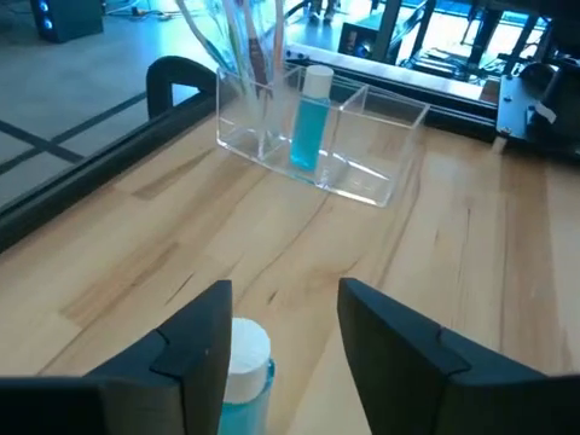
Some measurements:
the blue tube at (308,121) distance from viewpoint: 34.8cm
the white cap at (250,351) distance from viewpoint: 13.1cm
the spot at pixel (522,231) distance from viewpoint: 35.2cm
the spot at pixel (474,183) distance from viewpoint: 40.4cm
